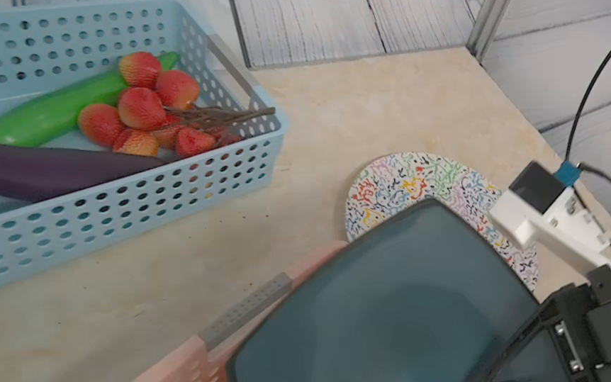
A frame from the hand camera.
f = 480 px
Do you think the surface at (x=175, y=352) or the surface at (x=31, y=117) is closer to the camera?
Answer:
the surface at (x=175, y=352)
What is the distance between the surface at (x=222, y=205) and the surface at (x=242, y=52), measured point to point, in centimetres?
Answer:
23.6 centimeters
What's the distance to the surface at (x=222, y=205) from the camera position, in centimetres?
Answer:
53.8 centimeters
The surface at (x=327, y=268) is how far from the camera, in centimetres?
Answer:
29.1 centimeters
what is distance of the surface at (x=212, y=276) to the camera
(in centimetres)
Answer:
48.4 centimeters
Taking the surface at (x=10, y=232) as the reference, how far behind it is the surface at (x=242, y=52) in depth, in centimetres?
Answer:
27.2 centimeters
